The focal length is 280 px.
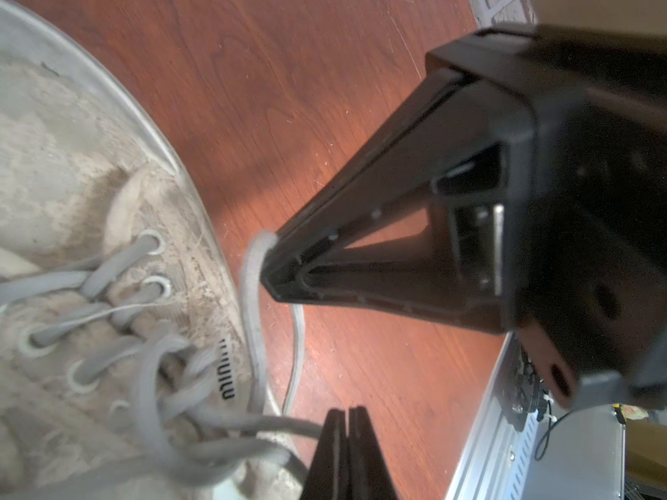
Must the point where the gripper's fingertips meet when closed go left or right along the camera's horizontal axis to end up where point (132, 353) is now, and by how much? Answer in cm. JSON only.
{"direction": "left", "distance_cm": 6.7}

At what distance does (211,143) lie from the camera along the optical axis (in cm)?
17.0

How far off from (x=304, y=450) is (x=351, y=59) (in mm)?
287

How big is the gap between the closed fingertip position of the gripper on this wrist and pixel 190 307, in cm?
7.0

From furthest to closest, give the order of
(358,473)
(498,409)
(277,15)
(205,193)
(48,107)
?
(498,409)
(277,15)
(205,193)
(48,107)
(358,473)

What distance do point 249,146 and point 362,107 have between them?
11.9 centimetres

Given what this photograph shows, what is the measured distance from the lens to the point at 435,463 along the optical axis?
0.775ft

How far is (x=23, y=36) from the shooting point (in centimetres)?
9.8

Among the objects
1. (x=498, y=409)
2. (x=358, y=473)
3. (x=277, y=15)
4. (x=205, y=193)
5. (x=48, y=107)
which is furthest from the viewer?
(x=498, y=409)

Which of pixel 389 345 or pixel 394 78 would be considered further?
pixel 394 78

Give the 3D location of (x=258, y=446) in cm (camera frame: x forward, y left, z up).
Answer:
(9.5, 2.5, -6.3)

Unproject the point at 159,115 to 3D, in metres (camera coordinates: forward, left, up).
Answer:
(0.156, 0.092, 0.067)

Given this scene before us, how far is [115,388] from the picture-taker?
8.7cm

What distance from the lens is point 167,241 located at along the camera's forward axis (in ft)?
0.353

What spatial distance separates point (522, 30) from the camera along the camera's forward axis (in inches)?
2.78

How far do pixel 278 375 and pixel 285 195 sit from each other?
0.108 m

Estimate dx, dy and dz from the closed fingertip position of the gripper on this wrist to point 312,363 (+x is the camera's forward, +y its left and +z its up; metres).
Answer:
(0.089, 0.019, -0.017)

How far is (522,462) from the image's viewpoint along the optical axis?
0.320m

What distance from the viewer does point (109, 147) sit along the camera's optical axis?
0.345 feet

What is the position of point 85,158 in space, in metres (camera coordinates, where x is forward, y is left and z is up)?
(0.101, 0.084, 0.029)

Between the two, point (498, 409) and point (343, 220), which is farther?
point (498, 409)

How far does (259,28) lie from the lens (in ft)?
0.662

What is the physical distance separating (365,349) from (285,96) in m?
0.183

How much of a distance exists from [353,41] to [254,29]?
9.9 cm

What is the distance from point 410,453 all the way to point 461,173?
23.8 cm

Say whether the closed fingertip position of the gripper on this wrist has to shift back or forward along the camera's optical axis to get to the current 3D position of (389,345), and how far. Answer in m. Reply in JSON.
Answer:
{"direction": "forward", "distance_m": 0.134}
